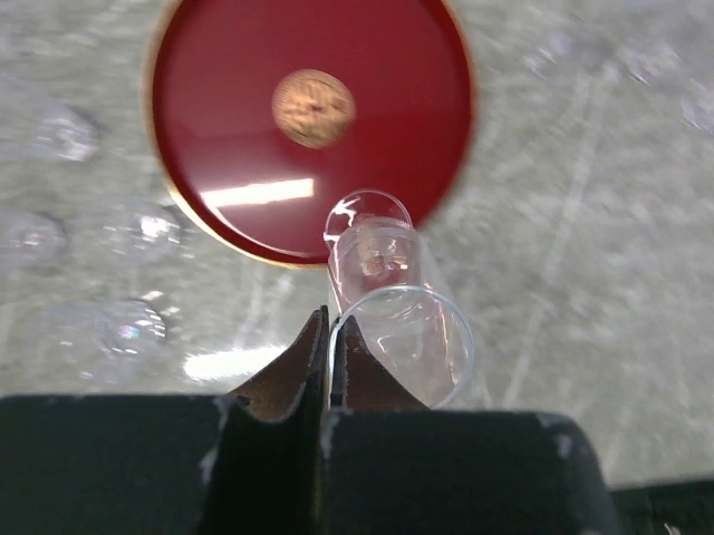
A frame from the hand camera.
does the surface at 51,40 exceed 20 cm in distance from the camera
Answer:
yes
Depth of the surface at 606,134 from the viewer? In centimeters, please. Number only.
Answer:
42.9
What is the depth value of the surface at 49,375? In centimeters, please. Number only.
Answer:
43.9
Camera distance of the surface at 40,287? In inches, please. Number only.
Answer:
16.9
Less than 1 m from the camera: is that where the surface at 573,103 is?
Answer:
yes
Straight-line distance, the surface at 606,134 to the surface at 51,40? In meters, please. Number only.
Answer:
0.542
